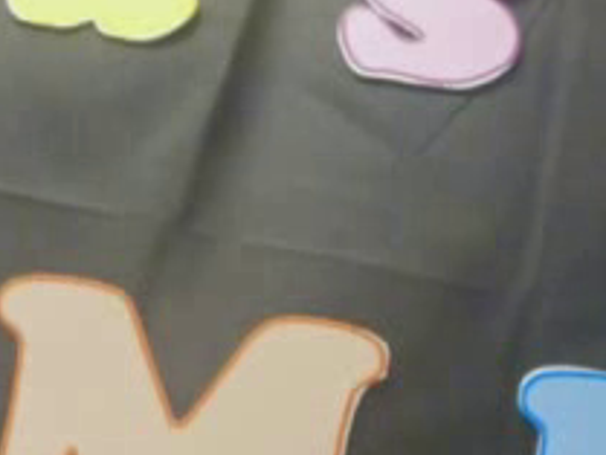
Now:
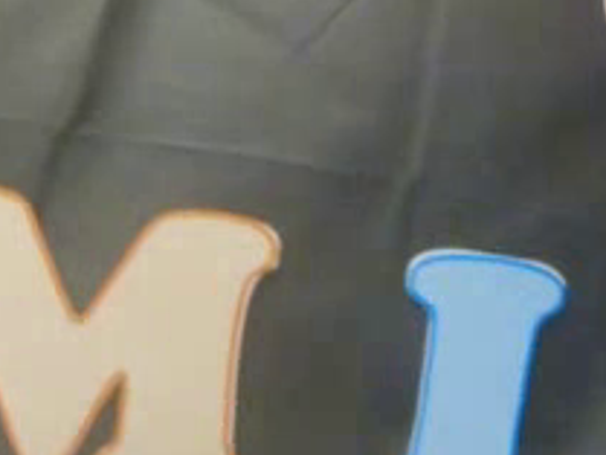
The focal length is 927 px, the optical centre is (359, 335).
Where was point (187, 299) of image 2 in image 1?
[290, 407]
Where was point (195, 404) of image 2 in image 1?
out of view
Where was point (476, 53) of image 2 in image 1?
[591, 162]
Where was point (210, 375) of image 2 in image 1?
out of view
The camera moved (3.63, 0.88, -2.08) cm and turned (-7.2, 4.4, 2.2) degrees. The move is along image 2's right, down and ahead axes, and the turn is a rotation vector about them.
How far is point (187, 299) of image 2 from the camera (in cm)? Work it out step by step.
Same point in image 1: (290, 407)
Lens distortion: too large to triangulate
Depth ≈ 87.5 cm
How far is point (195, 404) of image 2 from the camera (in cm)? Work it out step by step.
Same point in image 1: out of view, so can't triangulate
Depth ≈ 87.2 cm
